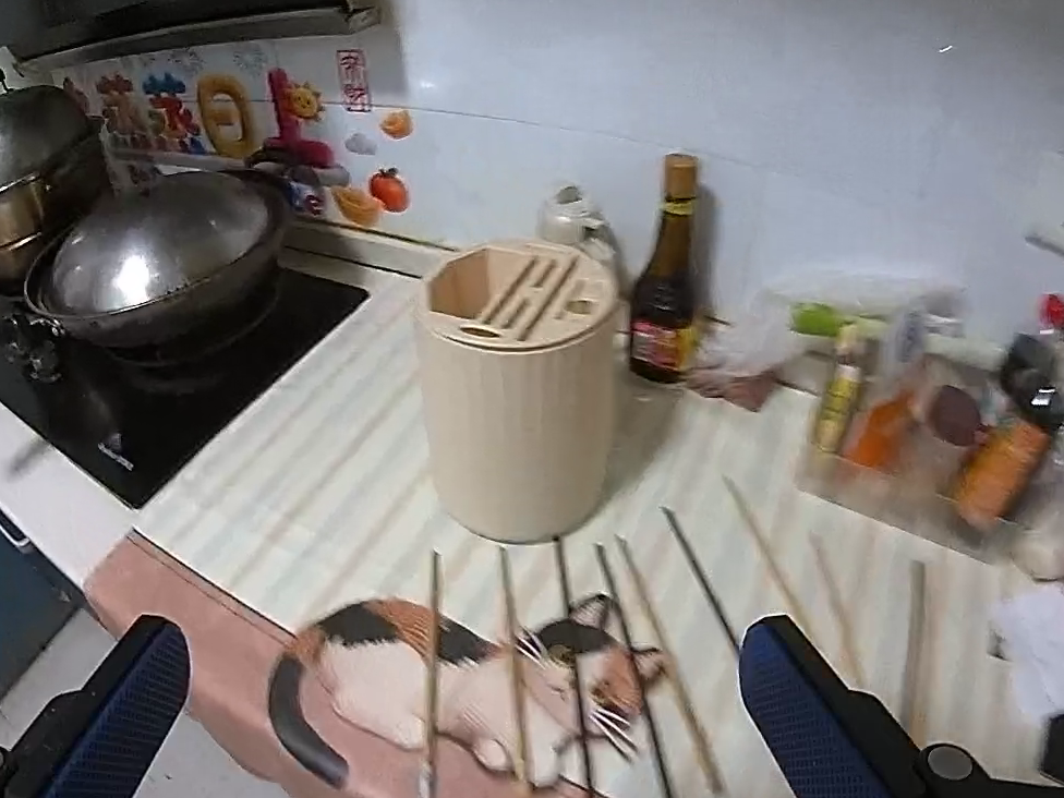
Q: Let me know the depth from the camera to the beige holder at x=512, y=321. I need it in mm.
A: 456 millimetres from the camera.
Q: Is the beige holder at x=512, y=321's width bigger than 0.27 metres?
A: no
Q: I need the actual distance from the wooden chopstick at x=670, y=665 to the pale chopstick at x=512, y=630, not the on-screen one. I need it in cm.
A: Around 12.8 centimetres, point to point.
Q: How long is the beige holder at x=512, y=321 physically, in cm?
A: Best guess, 24.5 centimetres.
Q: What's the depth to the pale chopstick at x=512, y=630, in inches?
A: It's roughly 20.1 inches from the lens.
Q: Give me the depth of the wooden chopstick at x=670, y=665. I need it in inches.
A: Estimated at 18.8 inches.
